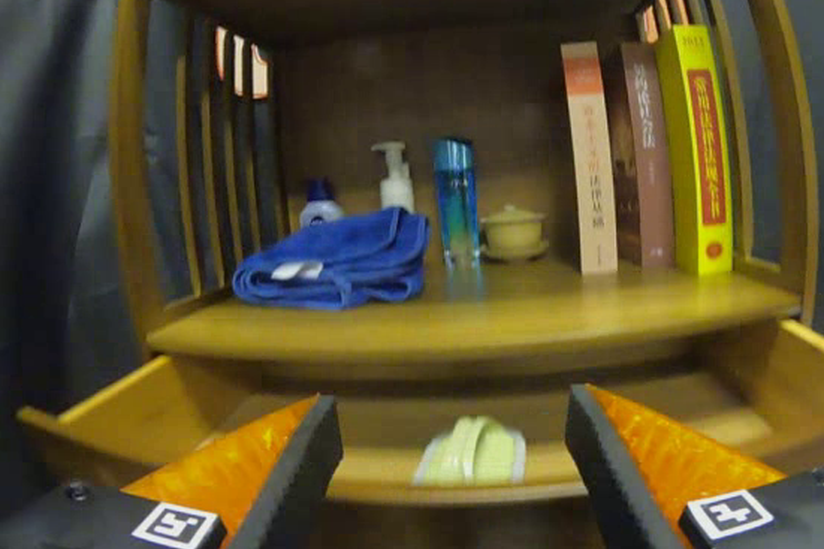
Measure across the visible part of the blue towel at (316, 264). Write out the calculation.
Physical size ≈ 19.6 cm
Edge pixels: (235, 276), (422, 250)
Apparent size = √((422 - 235)² + (276 - 250)²) = 189 px
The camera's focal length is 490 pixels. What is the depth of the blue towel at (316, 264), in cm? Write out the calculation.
Depth = focal length · physical size / apparent size = 490 · 19.6 / 189 = 50.8 cm
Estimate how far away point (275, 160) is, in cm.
70.9
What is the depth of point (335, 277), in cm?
45.7
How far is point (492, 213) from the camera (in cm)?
71.3
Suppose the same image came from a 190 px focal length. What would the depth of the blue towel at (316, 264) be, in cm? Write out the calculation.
Depth = focal length · physical size / apparent size = 190 · 19.6 / 189 = 19.7 cm
